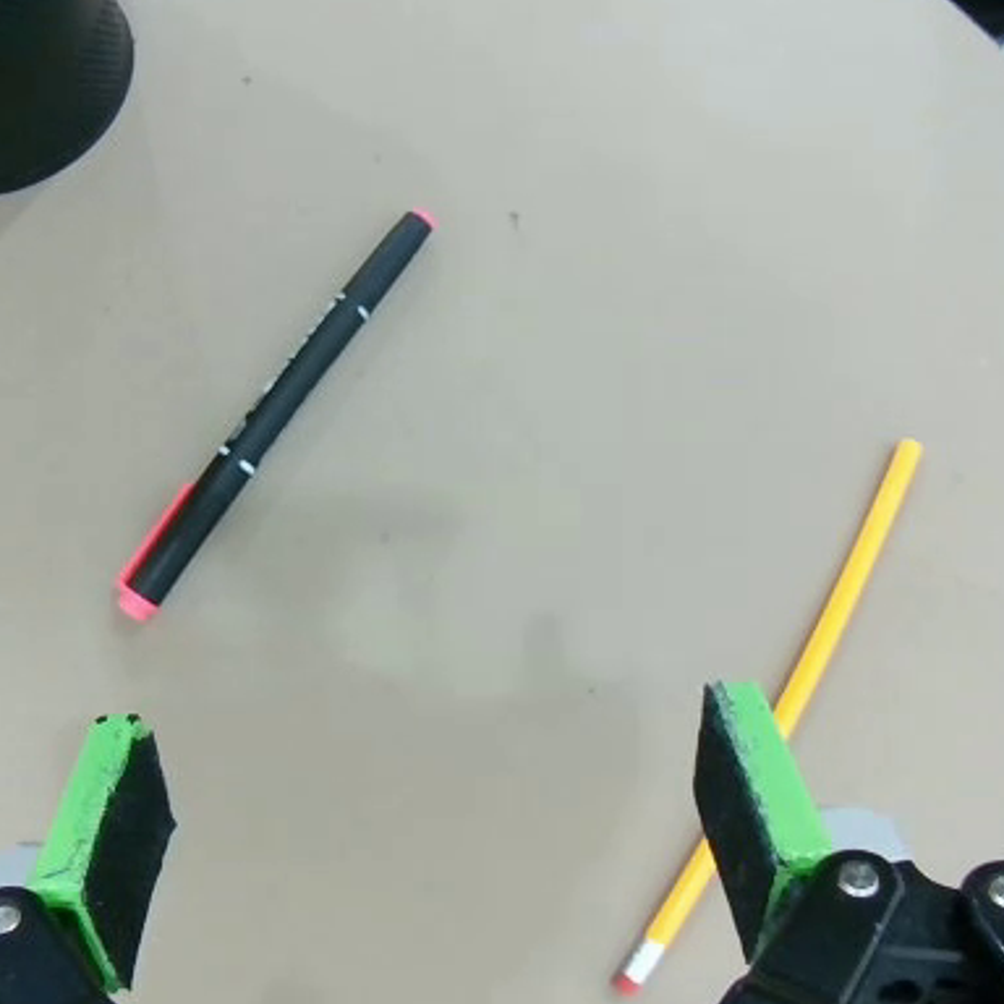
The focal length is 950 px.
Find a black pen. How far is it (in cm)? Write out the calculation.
Pixel: (200, 503)
Edge pixels: (123, 611), (413, 213)
Size in pixels = √((413 - 123)² + (611 - 213)²) = 492 px
Real size ≈ 13.0 cm
Distance = focal length × real size / size in pixels = 950 × 13.0 / 492 = 25.1 cm
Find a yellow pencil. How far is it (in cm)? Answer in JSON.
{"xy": [654, 939], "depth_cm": 24.2}
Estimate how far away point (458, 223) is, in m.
0.259
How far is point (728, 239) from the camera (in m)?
0.270
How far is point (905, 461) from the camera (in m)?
0.266
